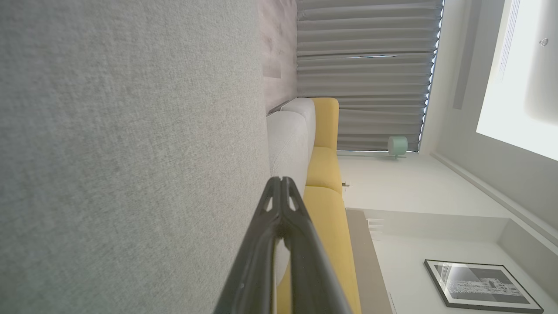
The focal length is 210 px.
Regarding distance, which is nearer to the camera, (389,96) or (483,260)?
(483,260)

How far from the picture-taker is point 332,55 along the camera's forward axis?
3.131m

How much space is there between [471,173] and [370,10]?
247.1 cm

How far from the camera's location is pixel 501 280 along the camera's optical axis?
136.9 centimetres

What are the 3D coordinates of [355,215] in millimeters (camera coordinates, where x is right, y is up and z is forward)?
(660, -420, 1847)

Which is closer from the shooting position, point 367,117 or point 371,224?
point 371,224

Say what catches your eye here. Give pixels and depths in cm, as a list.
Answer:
- yellow sofa [324,174]: 193.0 cm

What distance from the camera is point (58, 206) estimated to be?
0.289ft

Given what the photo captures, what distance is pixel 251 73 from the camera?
296mm

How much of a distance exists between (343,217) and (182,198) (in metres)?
1.351

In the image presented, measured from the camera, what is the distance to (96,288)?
10.5 cm

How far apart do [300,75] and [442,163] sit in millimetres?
2426

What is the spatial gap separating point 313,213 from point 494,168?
2.195 m

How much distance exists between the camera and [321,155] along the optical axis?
7.900 feet

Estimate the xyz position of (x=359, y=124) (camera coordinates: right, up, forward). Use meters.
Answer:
(1.290, 0.674, 3.395)

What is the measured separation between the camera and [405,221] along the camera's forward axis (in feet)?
6.167

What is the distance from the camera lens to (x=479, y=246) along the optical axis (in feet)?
5.704

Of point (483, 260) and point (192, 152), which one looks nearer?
point (192, 152)
